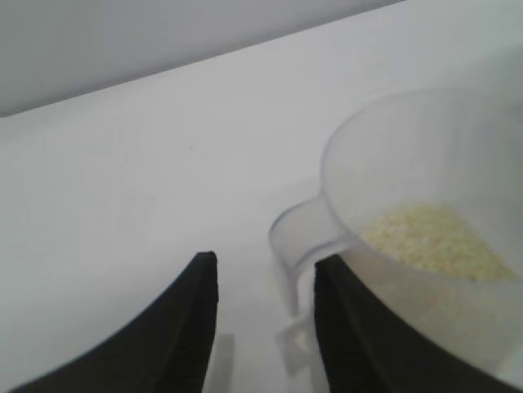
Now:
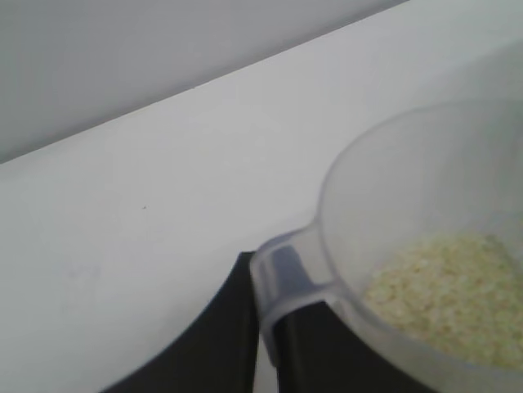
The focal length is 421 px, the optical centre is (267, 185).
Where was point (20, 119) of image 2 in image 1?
[79, 62]
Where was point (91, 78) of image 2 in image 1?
[146, 31]
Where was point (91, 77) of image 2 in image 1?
[146, 30]
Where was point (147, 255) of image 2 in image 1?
[193, 189]
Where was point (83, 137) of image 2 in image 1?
[134, 85]
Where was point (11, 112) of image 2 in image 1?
[73, 55]
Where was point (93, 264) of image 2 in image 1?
[146, 191]
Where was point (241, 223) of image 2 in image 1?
[275, 171]
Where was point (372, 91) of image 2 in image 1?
[401, 70]
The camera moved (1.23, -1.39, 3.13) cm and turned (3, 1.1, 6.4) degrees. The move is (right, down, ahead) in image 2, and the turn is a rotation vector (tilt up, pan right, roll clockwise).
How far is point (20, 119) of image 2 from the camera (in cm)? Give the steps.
Match in image 1: (79, 62)
Lens distortion: small
With the camera's turn undone = (79, 62) rotated by (-3, -1.1, -6.4) degrees = (60, 107)
Shift in x = 60 - 20 = 40 px
Pixels from centre = 60 - 267 = -207 px
Depth = (focal length * move right - pixels from centre * move ahead) / shift = (421 * 1.23 - (-207) * 3.13) / 40 = (517.83 - (-647.91)) / 40 = 1165.74 / 40 = 29.1 cm
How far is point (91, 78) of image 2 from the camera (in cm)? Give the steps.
Match in image 1: (146, 31)
Lens distortion: small
With the camera's turn undone = (146, 31) rotated by (-3, -1.1, -6.4) degrees = (124, 69)
Shift in x = 124 - 91 = 33 px
Pixels from centre = 124 - 267 = -143 px
Depth = (focal length * move right - pixels from centre * move ahead) / shift = (421 * 1.23 - (-143) * 3.13) / 33 = (517.83 - (-447.59)) / 33 = 965.42 / 33 = 29.3 cm
